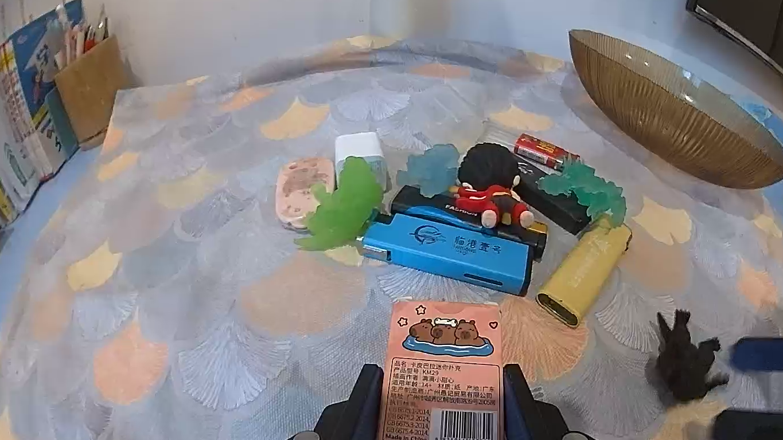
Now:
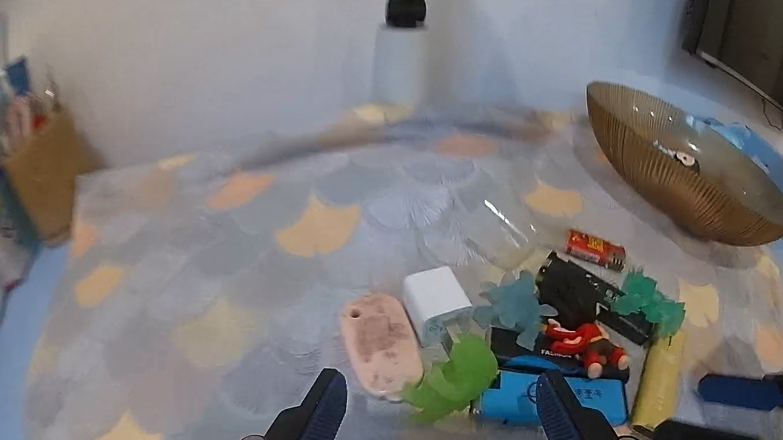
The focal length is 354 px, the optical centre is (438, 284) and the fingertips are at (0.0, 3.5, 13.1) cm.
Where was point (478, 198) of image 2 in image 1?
[438, 105]
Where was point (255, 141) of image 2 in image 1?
[261, 62]
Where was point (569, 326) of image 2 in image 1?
[480, 188]
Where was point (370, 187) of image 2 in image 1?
[343, 92]
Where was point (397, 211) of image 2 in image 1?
[359, 108]
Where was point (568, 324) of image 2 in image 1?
[479, 186]
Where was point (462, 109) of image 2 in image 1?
[444, 42]
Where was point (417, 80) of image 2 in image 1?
[406, 17]
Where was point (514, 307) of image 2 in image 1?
[427, 168]
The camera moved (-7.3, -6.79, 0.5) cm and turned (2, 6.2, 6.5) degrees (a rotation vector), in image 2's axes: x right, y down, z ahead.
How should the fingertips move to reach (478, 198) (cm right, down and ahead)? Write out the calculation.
In image 1: (438, 105)
Lens distortion: large, but it mostly cancels out here
Without the rotation = (438, 105) rotated by (-2, -6.2, -6.5) degrees = (380, 122)
Parallax in x = 380 − 478 = -98 px
Pixels from centre = 380 − 438 = -58 px
Depth = (focal length × move right − pixels from centre × move ahead) / parallax = (354 × (-7.3) − (-58) × 0.5) / (-98) = (-2584.2 − (-29)) / (-98) = -2555.2 / (-98) = 26.1 cm
Right of the camera ≈ 3.0 cm
Down from the camera ≈ -6.5 cm
From the fingertips = (right, down, depth) − fingertips = (3.0, -6.5, 26.1) − (0.0, 3.5, 13.1) = (3.0, -10.0, 13.0) cm
If I closed now, would that point be between the fingertips? no
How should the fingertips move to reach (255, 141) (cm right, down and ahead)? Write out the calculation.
In image 1: (261, 62)
Lens distortion: too large to triangulate
Depth ≈ 24.6 cm
Right of the camera ≈ -15.1 cm
Down from the camera ≈ -11.8 cm
From the fingertips = (right, down, depth) − fingertips = (-15.1, -11.8, 24.6) − (0.0, 3.5, 13.1) = (-15.1, -15.3, 11.5) cm
If I closed now, would that point be between the fingertips? no
